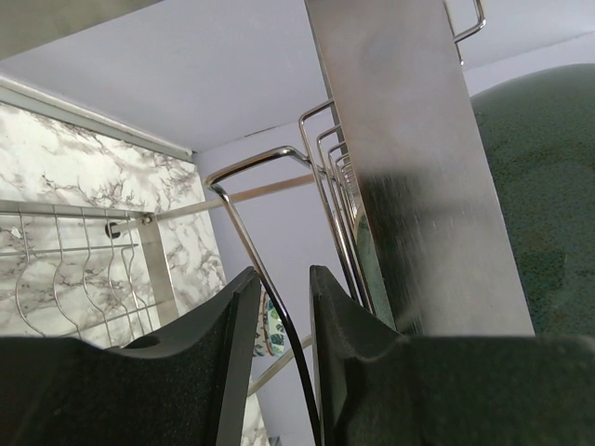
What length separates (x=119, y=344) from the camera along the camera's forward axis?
18.55 inches

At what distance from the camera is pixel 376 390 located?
0.042 metres

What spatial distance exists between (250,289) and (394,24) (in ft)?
0.293

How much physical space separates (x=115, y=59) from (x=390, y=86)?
460 mm

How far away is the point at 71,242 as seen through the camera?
435 millimetres

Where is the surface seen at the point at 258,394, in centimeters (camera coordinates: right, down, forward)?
(-10.3, 41.0, 89.3)

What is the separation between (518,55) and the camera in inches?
30.96

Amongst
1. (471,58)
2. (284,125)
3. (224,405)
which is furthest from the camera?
(284,125)

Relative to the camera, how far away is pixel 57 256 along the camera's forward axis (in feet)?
1.345

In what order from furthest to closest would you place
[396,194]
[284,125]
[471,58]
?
[284,125] > [471,58] > [396,194]

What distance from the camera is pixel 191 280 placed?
2.303ft

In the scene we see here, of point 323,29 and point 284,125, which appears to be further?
point 284,125

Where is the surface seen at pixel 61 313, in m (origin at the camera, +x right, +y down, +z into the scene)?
(-0.263, 0.094, 0.396)

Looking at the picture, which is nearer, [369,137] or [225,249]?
[369,137]

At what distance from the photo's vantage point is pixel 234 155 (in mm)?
906

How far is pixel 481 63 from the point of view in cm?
78.8

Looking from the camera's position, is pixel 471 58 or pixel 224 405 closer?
pixel 224 405

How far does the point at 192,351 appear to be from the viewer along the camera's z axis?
0.212ft

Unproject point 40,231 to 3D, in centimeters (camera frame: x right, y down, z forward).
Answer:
(-28.6, 0.4, 39.6)

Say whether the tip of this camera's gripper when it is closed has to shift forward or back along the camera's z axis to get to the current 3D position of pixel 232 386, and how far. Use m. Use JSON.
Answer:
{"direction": "back", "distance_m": 0.061}

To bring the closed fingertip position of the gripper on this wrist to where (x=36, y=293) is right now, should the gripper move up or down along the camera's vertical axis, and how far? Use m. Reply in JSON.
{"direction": "down", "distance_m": 0.049}

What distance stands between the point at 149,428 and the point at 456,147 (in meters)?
0.093

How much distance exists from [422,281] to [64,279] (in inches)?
17.28

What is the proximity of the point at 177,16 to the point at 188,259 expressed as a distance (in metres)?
0.441

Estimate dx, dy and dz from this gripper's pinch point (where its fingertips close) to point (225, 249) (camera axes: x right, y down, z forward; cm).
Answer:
(-17.7, 3.4, 74.3)

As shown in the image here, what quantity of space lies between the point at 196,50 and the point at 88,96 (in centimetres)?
16.9

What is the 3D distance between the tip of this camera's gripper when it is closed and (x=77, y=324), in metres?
0.374
